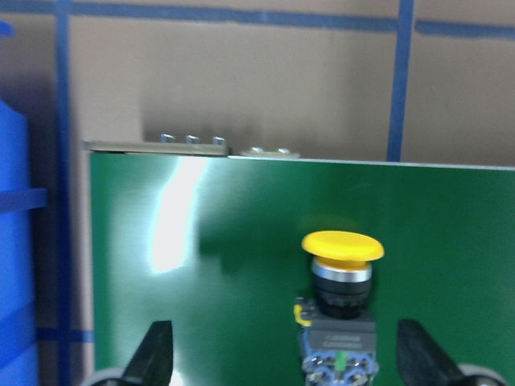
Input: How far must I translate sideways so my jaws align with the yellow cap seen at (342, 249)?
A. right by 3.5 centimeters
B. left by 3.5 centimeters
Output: A. right by 3.5 centimeters
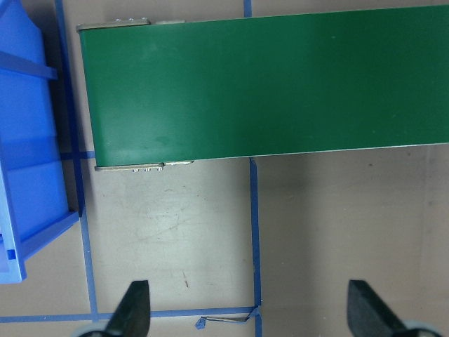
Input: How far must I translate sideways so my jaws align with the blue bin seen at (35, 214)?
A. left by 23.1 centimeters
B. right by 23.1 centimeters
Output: A. left by 23.1 centimeters
